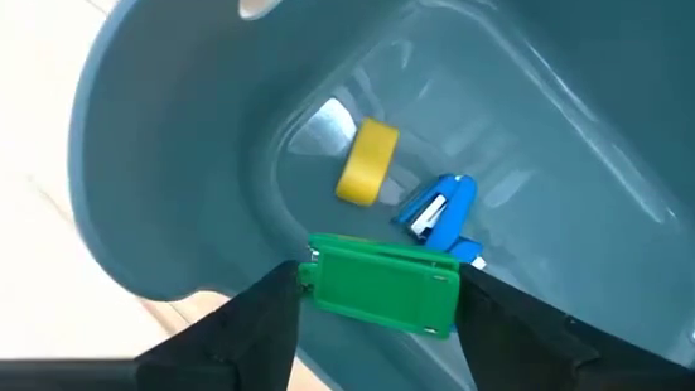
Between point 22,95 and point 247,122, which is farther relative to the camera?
point 22,95

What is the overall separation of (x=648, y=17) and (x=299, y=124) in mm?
143

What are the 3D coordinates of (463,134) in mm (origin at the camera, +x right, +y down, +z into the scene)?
(57, -30, 203)

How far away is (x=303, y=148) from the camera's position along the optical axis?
197 mm

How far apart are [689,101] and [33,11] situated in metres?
0.285

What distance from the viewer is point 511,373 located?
0.075 metres

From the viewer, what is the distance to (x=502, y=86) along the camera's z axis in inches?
8.02

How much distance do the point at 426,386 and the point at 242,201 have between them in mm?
125

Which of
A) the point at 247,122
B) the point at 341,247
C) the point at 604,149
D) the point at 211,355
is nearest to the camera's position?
the point at 211,355

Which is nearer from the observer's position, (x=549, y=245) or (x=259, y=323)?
(x=259, y=323)

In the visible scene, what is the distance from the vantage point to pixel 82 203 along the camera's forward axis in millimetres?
79

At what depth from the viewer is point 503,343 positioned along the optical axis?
0.077 m

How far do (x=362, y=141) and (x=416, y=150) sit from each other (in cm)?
3.2

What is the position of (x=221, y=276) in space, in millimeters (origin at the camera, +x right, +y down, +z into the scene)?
(-38, 24, 122)

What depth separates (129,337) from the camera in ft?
0.641

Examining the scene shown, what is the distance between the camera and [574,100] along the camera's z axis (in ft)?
0.669

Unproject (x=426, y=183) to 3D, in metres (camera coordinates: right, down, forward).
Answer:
(0.039, -0.006, 0.202)

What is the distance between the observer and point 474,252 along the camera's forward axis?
7.60 inches

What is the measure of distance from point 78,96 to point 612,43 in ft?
0.626

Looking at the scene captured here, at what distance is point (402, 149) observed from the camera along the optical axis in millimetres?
200

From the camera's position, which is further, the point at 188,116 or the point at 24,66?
the point at 24,66

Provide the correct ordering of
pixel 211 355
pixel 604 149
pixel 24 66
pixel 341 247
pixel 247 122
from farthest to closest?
pixel 604 149 → pixel 24 66 → pixel 247 122 → pixel 341 247 → pixel 211 355

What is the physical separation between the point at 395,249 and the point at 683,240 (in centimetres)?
19.6
